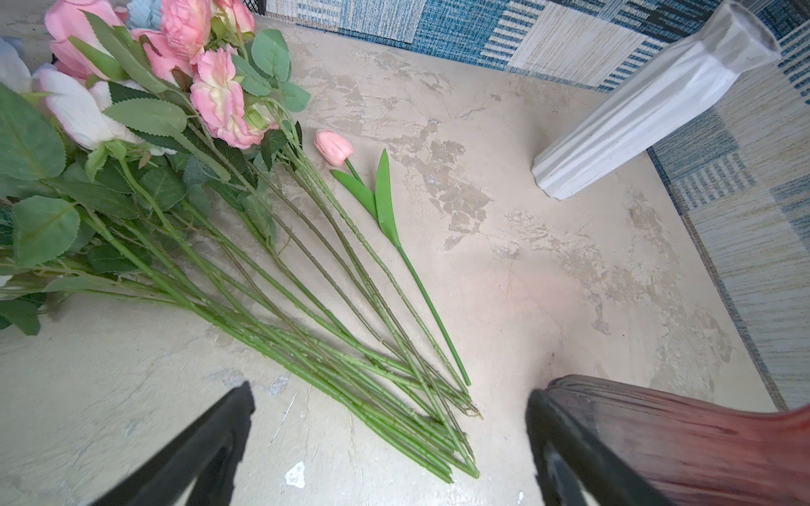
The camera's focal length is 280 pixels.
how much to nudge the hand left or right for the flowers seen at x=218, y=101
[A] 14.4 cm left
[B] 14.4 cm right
[A]
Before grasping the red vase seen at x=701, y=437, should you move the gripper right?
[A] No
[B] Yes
[B]
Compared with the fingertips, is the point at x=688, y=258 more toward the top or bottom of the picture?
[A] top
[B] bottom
[A]
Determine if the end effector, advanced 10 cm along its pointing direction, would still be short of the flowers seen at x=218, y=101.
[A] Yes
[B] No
[A]
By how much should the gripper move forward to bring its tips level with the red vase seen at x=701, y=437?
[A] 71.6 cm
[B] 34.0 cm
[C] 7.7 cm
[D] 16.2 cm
[C]
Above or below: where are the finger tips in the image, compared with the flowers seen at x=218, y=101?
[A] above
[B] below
[B]
